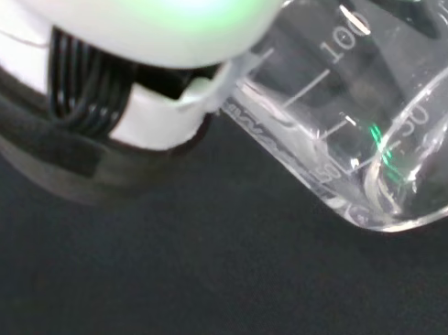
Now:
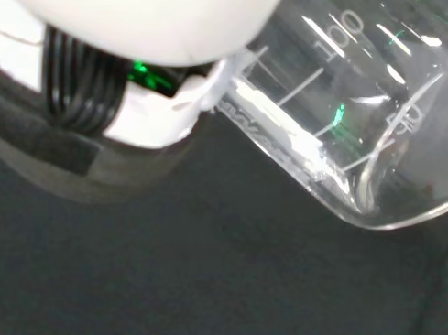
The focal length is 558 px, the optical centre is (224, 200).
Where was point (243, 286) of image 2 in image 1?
[326, 277]
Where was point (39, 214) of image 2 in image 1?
[111, 243]
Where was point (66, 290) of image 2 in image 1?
[147, 309]
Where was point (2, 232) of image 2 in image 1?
[80, 266]
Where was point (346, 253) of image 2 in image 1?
[439, 223]
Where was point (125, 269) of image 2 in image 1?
[200, 280]
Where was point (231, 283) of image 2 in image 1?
[313, 276]
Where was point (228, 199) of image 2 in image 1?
[293, 193]
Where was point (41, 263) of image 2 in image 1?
[120, 287]
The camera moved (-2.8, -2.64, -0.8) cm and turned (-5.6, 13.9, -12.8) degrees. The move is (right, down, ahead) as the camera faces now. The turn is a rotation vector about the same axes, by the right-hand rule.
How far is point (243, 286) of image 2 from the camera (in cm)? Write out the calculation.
In image 1: (326, 277)
Lens distortion: small
Corrected for the turn = (326, 277) rotated by (5.6, -13.9, 12.8) degrees = (177, 227)
Parallax in x = 177 - 243 = -66 px
Pixels from centre = 177 - 224 = -47 px
Depth = (focal length * move right - pixels from centre * move ahead) / parallax = (558 * (-2.8) - (-47) * (-0.8)) / (-66) = (-1562.4 - 37.6) / (-66) = -1600 / (-66) = 24.2 cm
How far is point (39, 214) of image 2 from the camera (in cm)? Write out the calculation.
In image 1: (111, 243)
Lens distortion: small
Corrected for the turn = (111, 243) rotated by (5.6, -13.9, 12.8) degrees = (-40, 146)
Parallax in x = -40 - 39 = -79 px
Pixels from centre = -40 - 224 = -264 px
Depth = (focal length * move right - pixels from centre * move ahead) / parallax = (558 * (-2.8) - (-264) * (-0.8)) / (-79) = (-1562.4 - 211.2) / (-79) = -1773.6 / (-79) = 22.5 cm
